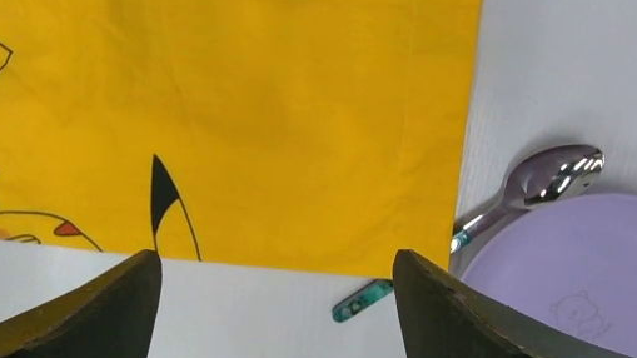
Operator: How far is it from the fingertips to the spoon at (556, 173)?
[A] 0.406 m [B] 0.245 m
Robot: B
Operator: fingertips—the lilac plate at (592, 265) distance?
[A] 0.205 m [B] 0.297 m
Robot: B
